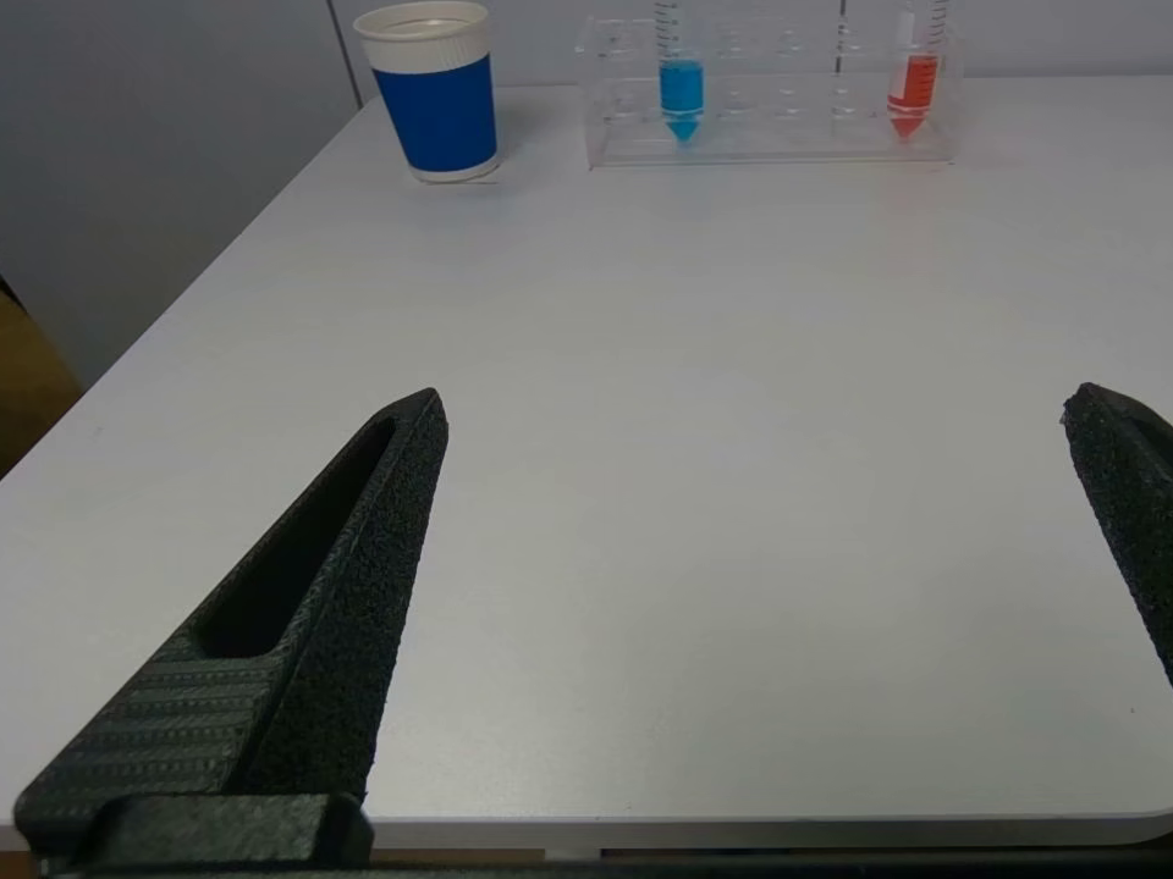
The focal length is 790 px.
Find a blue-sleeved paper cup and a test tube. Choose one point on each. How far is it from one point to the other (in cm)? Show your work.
Blue-sleeved paper cup: at (425, 38), depth ≈ 43.8 cm
Test tube: at (681, 75), depth ≈ 50.2 cm
Difference across the image ≈ 14.1 cm
Depth difference = 50.2 - 43.8 = 6.4 cm
Total distance = √(difference across the image² + depth difference²) = √(14.1² + 6.4²) = 15.5 cm
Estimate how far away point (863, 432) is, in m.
0.316
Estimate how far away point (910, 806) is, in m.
0.204
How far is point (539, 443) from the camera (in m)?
0.316
